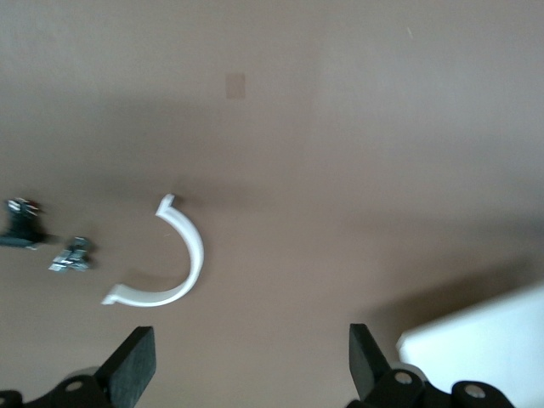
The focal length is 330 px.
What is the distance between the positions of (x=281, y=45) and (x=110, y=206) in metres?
0.308

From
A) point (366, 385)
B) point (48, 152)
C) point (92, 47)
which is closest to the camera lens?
point (366, 385)

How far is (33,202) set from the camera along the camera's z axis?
44.6cm

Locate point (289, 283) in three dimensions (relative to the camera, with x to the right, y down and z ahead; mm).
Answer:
(22, 115, 500)

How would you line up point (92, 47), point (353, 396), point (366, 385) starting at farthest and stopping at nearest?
point (353, 396), point (92, 47), point (366, 385)

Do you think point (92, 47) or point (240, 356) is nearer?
point (92, 47)

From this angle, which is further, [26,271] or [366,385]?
[26,271]

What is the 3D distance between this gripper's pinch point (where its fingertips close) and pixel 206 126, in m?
0.312

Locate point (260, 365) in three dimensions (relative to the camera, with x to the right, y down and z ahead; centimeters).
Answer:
(-2.4, 26.6, 55.5)

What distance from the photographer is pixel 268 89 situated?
0.403 meters

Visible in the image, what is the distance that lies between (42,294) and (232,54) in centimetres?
45.0

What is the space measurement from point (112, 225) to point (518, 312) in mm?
603

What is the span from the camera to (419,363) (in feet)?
1.647

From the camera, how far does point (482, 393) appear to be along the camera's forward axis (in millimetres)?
93

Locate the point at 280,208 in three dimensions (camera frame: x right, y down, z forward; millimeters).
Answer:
(7, 1, 457)

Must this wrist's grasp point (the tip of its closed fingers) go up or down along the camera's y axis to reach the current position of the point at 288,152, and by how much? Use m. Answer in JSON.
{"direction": "up", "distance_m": 0.134}

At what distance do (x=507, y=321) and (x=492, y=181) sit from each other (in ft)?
0.710

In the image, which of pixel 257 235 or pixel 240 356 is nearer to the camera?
pixel 257 235

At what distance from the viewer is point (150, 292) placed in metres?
0.499

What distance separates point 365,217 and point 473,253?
18.0cm

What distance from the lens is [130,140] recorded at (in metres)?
0.421

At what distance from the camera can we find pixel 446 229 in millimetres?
474

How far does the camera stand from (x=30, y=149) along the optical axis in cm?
42.2

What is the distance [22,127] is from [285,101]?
0.333 meters

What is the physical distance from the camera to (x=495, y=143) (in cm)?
43.2

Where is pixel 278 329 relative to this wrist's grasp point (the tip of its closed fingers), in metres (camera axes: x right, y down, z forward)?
(0.016, 0.134, 0.365)

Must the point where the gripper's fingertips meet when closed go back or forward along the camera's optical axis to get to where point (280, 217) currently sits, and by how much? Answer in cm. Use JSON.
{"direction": "forward", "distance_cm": 29.8}
